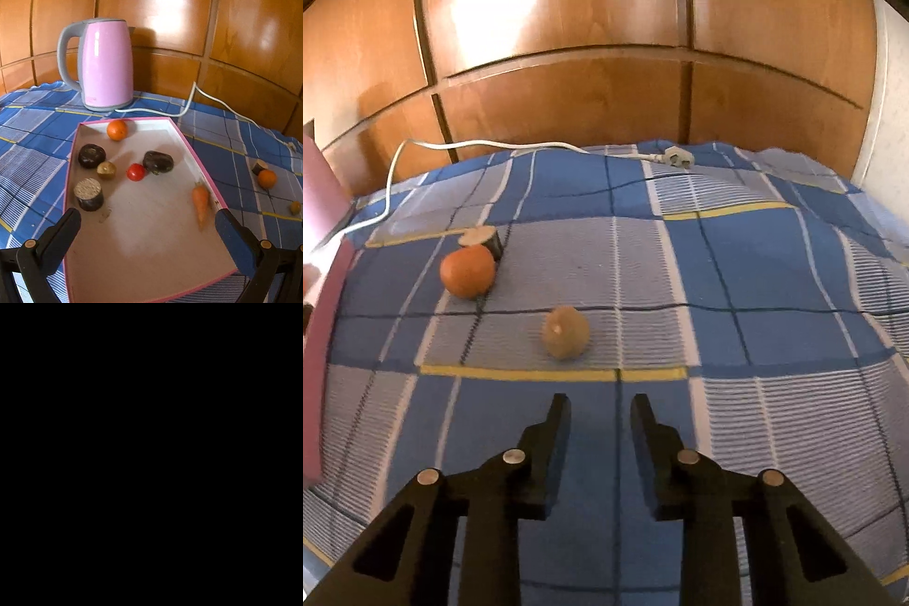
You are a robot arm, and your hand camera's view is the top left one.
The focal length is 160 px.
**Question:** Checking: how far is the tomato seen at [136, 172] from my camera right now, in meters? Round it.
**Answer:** Roughly 0.22 m.

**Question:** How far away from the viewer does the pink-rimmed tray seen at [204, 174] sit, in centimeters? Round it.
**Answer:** Roughly 22 cm.

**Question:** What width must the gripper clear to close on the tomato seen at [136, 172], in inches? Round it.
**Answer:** Roughly 1 in.

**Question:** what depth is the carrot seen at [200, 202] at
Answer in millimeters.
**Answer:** Roughly 198 mm.

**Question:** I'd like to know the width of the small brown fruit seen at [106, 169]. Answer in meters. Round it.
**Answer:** Roughly 0.03 m.

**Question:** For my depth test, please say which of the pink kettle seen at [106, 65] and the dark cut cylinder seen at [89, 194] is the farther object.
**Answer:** The pink kettle.

